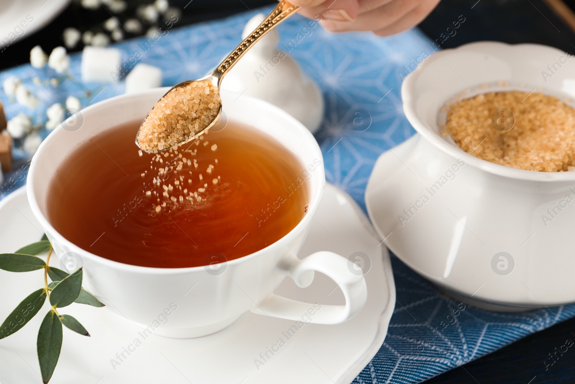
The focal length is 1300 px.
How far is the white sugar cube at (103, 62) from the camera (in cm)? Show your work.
Edges: (80, 64), (120, 64)
Real size ≈ 2.0 cm
Apparent size = 120 - 80 = 40 px
Depth = focal length · real size / apparent size = 1300 · 2.0 / 40 = 65.0 cm
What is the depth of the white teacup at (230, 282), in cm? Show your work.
Edges: (25, 186), (324, 186)
Real size ≈ 11.6 cm
Apparent size = 324 - 25 = 299 px
Depth = focal length · real size / apparent size = 1300 · 11.6 / 299 = 50.4 cm
